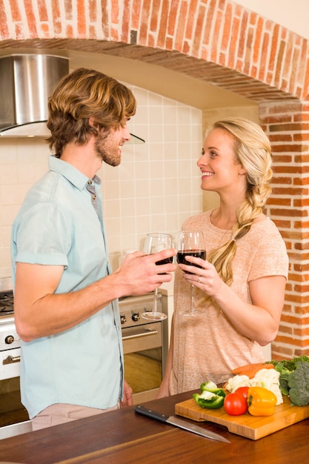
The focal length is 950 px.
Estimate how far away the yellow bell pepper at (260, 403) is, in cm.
262.3
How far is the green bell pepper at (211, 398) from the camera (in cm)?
269.9
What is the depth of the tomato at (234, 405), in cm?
264.1
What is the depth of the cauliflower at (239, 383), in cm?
277.8
